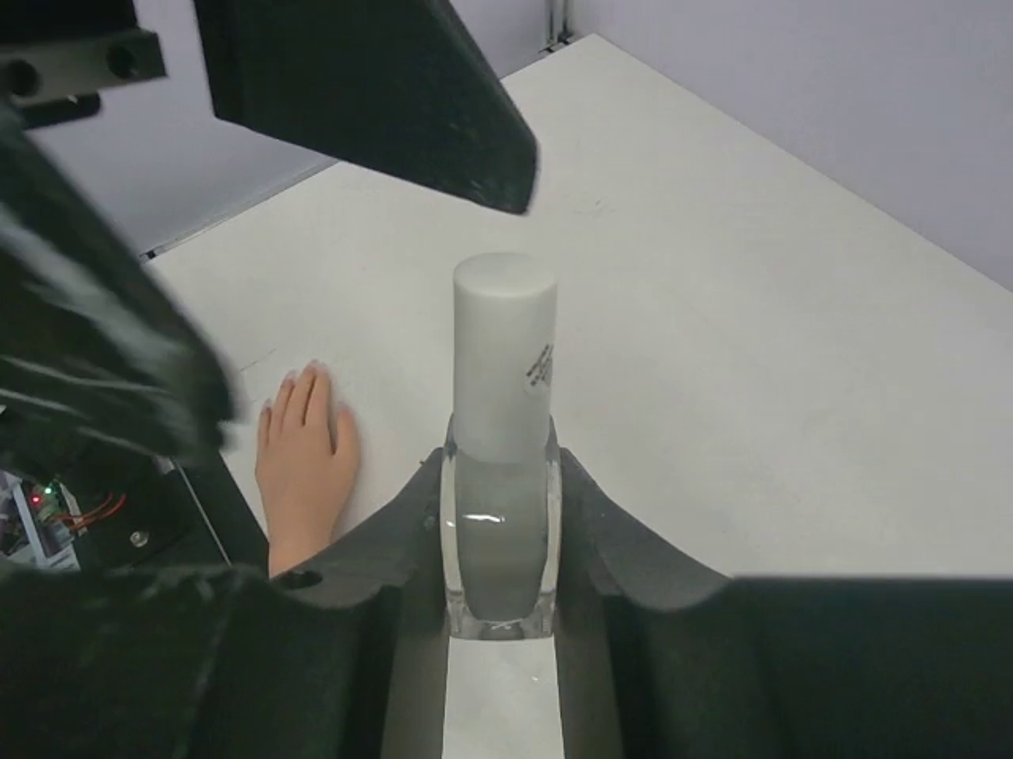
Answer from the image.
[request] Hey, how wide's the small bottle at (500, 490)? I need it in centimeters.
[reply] Approx. 2.0 centimeters
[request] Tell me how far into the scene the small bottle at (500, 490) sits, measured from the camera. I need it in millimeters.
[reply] Approx. 103 millimeters
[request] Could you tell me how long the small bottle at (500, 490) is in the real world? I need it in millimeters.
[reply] Approx. 68 millimeters
